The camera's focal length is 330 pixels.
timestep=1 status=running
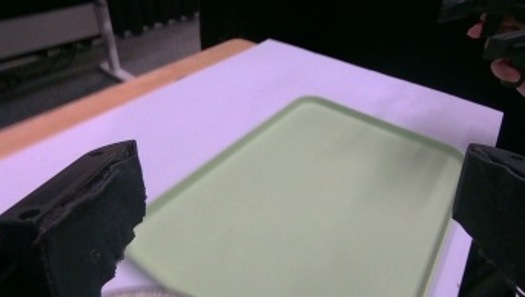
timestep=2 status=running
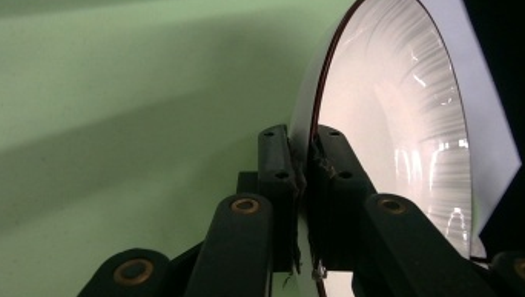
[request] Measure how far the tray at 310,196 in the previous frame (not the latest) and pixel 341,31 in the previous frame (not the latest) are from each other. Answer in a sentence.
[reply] In the real scene, the tray at 310,196 in the previous frame (not the latest) and pixel 341,31 in the previous frame (not the latest) are separated by 83.1 centimeters, point to point.
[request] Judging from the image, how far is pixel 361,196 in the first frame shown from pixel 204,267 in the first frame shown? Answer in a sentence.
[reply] Going straight from pixel 361,196 in the first frame shown to pixel 204,267 in the first frame shown covers 19.7 centimeters.
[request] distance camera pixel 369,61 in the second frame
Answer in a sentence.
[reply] Looking through the camera, pixel 369,61 in the second frame is about 18.6 centimeters away.
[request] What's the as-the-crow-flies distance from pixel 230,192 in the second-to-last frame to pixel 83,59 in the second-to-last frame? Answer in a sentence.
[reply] The straight-line distance between pixel 230,192 in the second-to-last frame and pixel 83,59 in the second-to-last frame is 212.6 centimeters.
